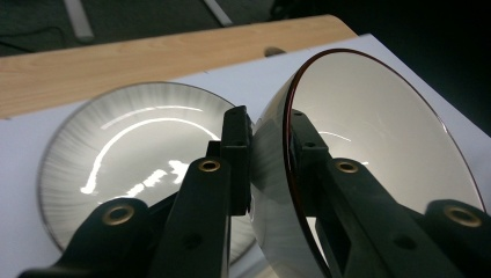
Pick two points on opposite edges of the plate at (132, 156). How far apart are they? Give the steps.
True span ≈ 16.9 cm
Edges: (40, 193), (225, 101)
Span in the image = √((225 − 40)² + (193 − 101)²) = 207 px
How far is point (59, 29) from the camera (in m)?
1.153
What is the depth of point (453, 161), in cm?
13.3
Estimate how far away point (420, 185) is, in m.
0.139
